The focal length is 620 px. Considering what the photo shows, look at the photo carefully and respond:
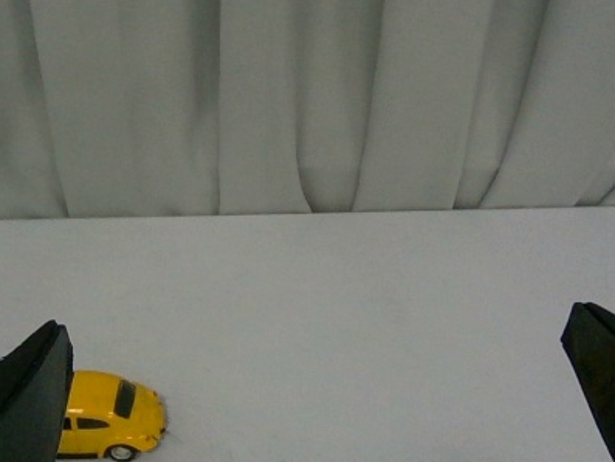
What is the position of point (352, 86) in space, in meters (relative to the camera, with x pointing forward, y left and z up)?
(0.532, -0.038, 0.125)

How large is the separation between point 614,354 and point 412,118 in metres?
0.47

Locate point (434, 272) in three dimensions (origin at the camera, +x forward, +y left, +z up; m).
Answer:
(0.558, -0.110, -0.035)

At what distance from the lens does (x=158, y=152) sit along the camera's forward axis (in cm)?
55.1

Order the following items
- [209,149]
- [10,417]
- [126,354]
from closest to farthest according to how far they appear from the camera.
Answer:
[10,417], [126,354], [209,149]

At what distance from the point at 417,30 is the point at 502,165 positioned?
6.87 inches

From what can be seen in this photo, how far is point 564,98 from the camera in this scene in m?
0.55

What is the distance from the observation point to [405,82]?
0.52 m

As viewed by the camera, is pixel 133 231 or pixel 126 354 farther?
pixel 133 231

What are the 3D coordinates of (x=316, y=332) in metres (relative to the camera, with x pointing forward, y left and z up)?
(0.488, -0.006, -0.078)

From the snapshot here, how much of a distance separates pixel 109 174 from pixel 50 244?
0.09 m

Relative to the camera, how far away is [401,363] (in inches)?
18.46

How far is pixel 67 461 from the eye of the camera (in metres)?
0.38

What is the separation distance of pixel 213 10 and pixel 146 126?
11.9 centimetres

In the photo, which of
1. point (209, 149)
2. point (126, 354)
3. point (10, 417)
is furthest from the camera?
point (209, 149)

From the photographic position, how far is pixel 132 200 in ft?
1.91

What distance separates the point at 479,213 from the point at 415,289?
146mm

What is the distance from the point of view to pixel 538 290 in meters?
0.55

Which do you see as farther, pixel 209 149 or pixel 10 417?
pixel 209 149

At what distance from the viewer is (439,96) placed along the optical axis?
1.743 feet

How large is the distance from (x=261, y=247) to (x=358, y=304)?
11.1 cm

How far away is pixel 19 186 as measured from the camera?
562mm
